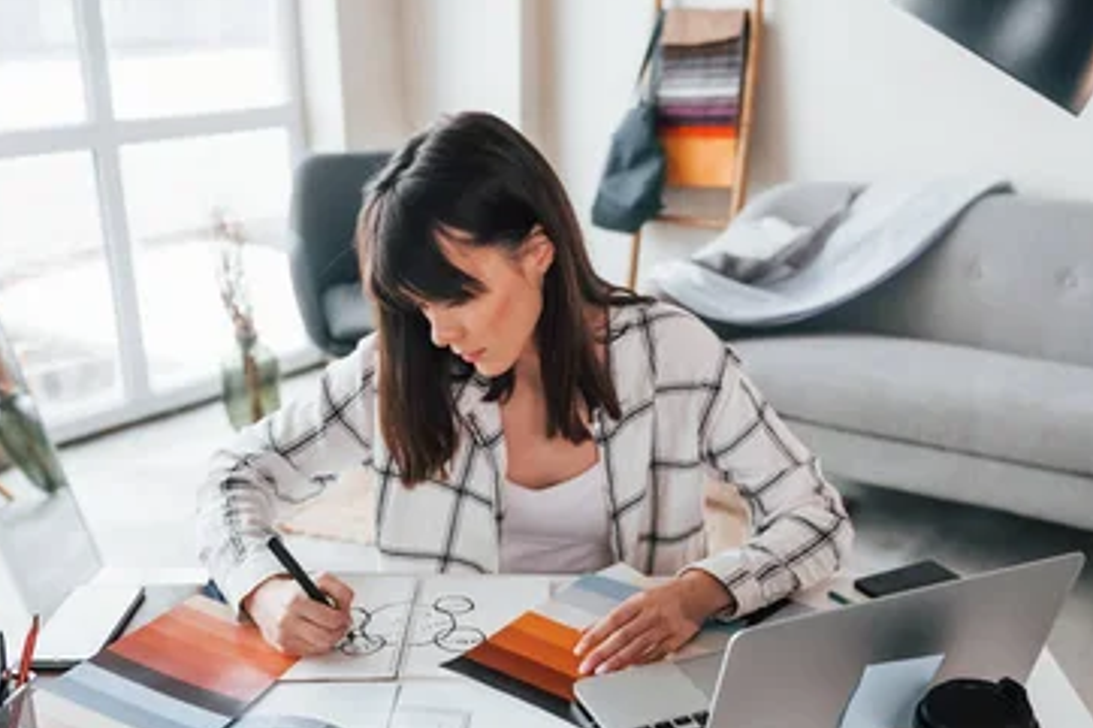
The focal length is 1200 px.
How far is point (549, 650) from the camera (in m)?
1.032
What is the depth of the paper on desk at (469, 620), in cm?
110.4
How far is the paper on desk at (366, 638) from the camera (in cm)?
106.2
